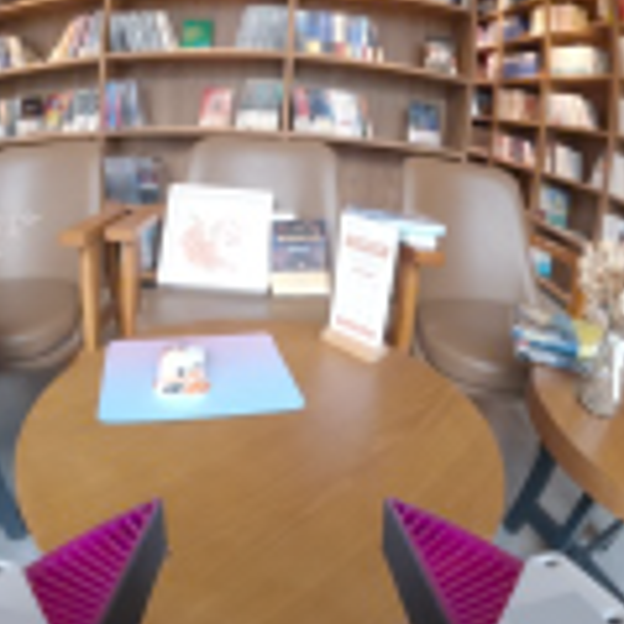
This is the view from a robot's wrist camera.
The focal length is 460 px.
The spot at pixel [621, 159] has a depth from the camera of six feet.
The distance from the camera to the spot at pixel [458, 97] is seven feet.
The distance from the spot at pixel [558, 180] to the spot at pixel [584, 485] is ten feet.
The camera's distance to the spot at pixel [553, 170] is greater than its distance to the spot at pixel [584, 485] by seven feet.
